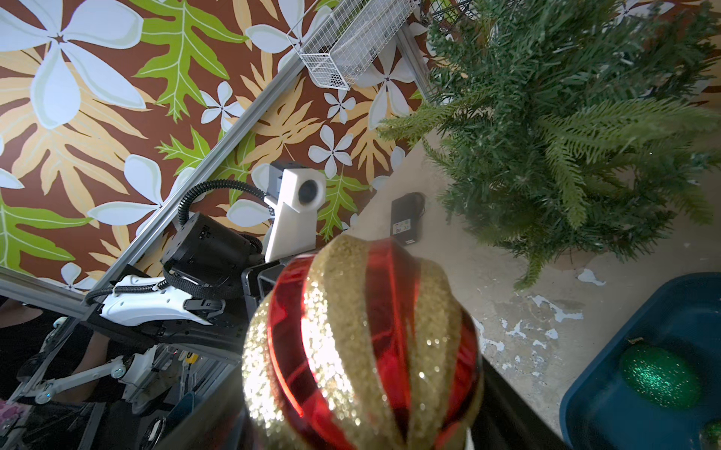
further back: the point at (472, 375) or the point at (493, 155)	The point at (493, 155).
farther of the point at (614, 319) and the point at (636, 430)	The point at (614, 319).
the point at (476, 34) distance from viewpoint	23.7 cm.
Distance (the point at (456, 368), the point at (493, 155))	20.3 cm.
